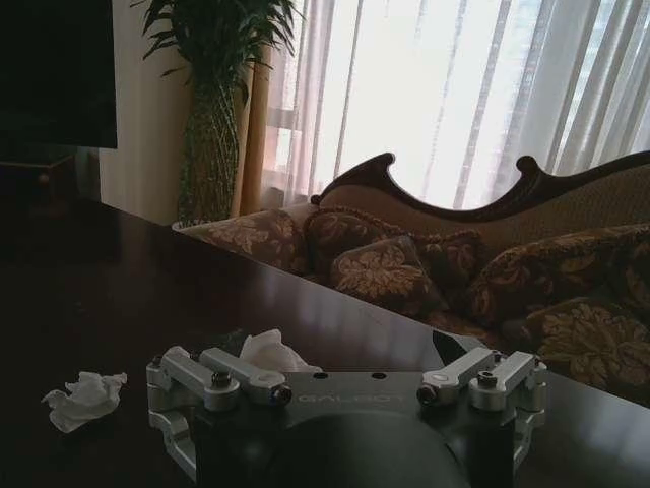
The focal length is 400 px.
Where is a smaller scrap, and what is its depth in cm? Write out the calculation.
Pixel: (86, 398)
Edge pixels: (48, 415), (126, 377)
Size in the image = √((126 − 48)² + (415 − 377)²) = 87 px
Actual size ≈ 6.1 cm
Distance from the camera = focal length × actual size ÷ size in the image = 400 × 6.1 ÷ 87 = 28.0 cm
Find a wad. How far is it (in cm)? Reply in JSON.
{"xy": [269, 351], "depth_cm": 28.6}
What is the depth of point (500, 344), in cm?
112.6
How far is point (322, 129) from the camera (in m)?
2.428
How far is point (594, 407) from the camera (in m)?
0.347
